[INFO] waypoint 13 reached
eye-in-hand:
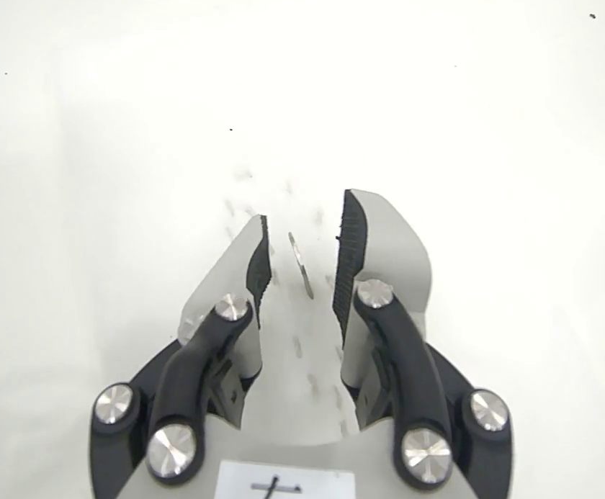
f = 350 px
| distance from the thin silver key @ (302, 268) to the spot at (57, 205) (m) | 0.114 |
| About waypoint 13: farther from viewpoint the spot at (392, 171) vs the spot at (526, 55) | spot at (526, 55) |
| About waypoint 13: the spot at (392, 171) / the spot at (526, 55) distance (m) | 0.121 |
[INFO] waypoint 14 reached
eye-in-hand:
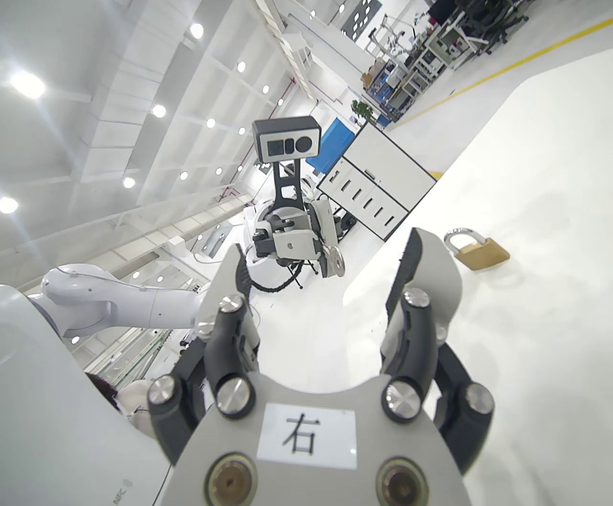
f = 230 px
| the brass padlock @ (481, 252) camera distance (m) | 0.246 |
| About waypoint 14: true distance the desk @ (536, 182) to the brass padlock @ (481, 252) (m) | 0.116 |
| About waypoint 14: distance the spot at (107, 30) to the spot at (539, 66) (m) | 4.263 |
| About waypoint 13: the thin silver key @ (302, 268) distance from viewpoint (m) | 0.150 |
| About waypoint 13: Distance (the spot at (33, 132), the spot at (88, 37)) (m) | 0.062 |
